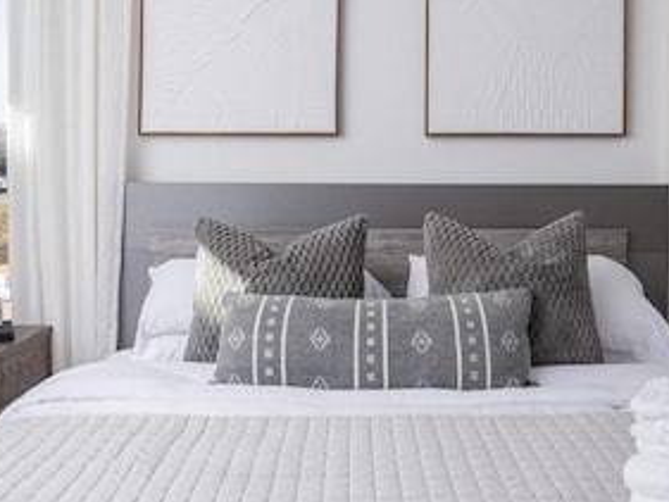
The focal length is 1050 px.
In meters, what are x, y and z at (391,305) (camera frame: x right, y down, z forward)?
(0.15, 0.15, 2.82)

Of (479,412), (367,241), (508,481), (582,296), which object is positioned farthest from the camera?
(367,241)

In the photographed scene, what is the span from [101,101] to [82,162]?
0.74 ft

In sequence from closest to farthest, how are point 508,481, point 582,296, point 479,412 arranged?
point 508,481 < point 479,412 < point 582,296

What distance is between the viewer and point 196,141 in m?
3.78

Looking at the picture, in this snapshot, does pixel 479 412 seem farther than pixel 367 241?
No

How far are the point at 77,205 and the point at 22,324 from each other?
0.46 meters

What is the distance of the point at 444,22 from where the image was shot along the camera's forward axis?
12.1 feet

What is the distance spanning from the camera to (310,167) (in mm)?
3759

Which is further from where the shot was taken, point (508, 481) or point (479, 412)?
point (479, 412)

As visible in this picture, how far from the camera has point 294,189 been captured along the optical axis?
3668 mm

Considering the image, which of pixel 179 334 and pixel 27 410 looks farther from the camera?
pixel 179 334

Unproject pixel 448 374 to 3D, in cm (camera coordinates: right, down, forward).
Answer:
(30, 32, 270)

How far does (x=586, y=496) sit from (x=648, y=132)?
87.4 inches

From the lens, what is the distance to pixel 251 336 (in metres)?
2.76

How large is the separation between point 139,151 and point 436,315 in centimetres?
150

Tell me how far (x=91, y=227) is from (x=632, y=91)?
1.96 m

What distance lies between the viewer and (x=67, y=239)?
3.73 meters

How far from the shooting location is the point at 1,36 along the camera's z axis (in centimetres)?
397

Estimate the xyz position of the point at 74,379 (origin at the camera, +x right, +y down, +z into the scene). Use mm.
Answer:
(-676, 336, 2789)

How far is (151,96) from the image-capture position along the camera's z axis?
12.3 ft

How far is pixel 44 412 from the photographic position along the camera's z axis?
2.56m

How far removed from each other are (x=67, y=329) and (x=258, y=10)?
1.30 meters
